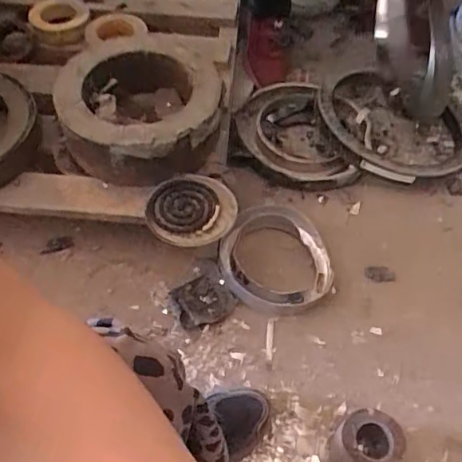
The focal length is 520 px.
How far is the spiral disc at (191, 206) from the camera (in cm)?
82.3
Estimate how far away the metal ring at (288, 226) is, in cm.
90.9
